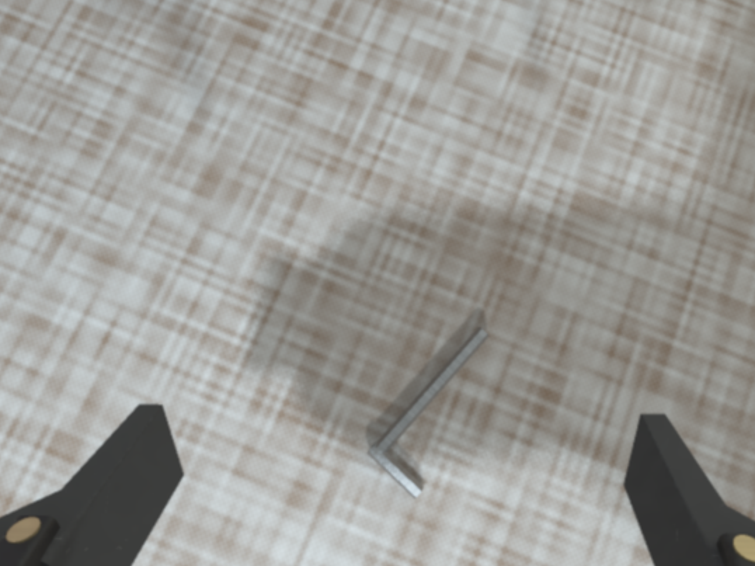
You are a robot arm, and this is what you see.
Sideways distance, fingertips to the spot at pixel column 333, row 198? [centimetres]
3.4 centimeters left.
The gripper needs to line up with the spot at pixel column 249, row 31; what side-to-side move does that take? [centimetres]
7.1 centimeters left.
Up or down from the gripper's aim in the wrist cam: how far to the spot at pixel column 249, row 31? [centimetres]
8.5 centimeters up.
how far till the fingertips are even with the hex key near column 416, row 410
[centimetres]
5.1 centimeters.
How far should the hand move laterally to line up with the spot at pixel column 28, row 212? [centimetres]
14.8 centimeters left.
How far must the end effector move forward until its tips are level with the spot at pixel column 333, row 198? [centimetres]
10.0 centimeters.
